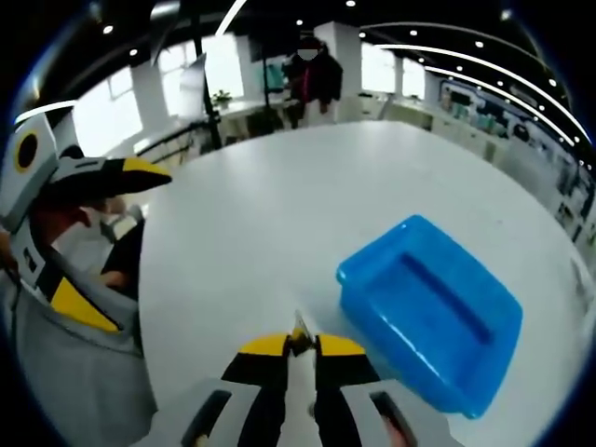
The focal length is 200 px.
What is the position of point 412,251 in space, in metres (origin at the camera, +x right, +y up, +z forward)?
(0.127, -0.017, 0.200)

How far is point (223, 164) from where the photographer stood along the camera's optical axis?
1.492 ft

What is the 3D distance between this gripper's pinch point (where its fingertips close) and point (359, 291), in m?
0.04

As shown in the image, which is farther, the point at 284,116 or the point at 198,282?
the point at 284,116

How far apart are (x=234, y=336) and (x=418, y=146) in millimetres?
697

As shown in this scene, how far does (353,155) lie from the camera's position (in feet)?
1.44

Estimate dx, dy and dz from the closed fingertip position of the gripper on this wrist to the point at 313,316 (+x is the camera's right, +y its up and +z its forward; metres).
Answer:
(0.007, -0.012, 0.047)

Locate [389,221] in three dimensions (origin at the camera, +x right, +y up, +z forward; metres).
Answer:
(0.127, 0.023, 0.263)

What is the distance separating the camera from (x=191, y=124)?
485 mm

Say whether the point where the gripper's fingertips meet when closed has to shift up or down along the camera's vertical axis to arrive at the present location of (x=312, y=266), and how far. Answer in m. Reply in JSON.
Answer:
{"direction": "up", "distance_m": 0.029}

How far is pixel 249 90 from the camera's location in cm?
310.9

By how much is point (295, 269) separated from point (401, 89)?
5592 mm

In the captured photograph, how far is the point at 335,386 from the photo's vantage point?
56 mm

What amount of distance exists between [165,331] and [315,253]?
0.19 meters

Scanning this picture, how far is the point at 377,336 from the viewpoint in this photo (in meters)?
0.13

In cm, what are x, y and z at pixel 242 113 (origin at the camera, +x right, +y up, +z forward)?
(-59.3, 125.7, 166.0)

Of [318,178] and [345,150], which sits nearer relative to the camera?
[318,178]

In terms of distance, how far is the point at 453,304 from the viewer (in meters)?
0.16

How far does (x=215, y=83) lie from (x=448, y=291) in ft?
14.18

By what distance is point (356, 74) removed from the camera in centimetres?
266.3

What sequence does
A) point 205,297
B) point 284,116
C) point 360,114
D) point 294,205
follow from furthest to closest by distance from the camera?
point 360,114, point 284,116, point 294,205, point 205,297

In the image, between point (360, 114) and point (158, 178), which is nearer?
point (158, 178)

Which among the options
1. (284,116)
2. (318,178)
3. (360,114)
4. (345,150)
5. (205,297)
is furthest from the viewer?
(360,114)

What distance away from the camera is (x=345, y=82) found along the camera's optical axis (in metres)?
2.72

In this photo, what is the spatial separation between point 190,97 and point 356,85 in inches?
142.85

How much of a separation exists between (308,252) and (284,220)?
0.07m

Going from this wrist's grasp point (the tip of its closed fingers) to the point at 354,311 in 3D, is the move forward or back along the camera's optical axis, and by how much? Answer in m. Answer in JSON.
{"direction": "forward", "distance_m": 0.026}
